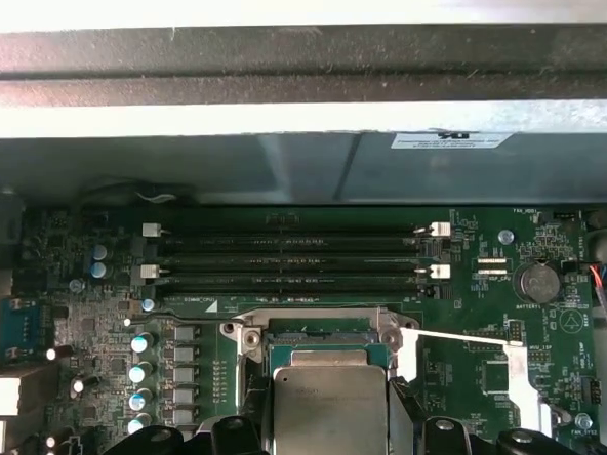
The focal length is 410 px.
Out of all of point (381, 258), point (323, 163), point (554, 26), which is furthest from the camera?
point (381, 258)

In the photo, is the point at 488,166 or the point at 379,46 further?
the point at 488,166

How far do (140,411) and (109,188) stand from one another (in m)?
0.114

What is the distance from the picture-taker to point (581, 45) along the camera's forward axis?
66 mm

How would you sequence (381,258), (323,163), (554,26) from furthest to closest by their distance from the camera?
(381,258)
(323,163)
(554,26)

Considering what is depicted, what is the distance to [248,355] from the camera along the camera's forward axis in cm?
20.7

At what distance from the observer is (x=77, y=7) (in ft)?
0.223

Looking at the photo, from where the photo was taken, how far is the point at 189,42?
0.223 feet

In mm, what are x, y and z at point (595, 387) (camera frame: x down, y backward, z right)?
(81, -199, 146)

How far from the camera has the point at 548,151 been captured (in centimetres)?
11.9

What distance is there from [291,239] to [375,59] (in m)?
0.151

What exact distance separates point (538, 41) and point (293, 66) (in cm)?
4.1

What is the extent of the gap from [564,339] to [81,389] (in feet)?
0.808

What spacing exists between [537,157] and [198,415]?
0.627 feet

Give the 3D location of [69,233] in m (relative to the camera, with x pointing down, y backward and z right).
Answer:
(0.003, -0.218, -0.126)

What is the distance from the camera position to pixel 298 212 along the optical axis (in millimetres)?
215

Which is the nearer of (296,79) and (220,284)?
(296,79)

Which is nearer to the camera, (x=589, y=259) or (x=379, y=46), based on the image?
(x=379, y=46)

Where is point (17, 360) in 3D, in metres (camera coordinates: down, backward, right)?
(0.068, -0.205, -0.146)

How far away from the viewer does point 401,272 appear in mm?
208

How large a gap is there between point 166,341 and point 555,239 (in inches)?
8.33

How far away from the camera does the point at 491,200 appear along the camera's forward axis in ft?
0.679

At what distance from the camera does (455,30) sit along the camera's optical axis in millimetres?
67
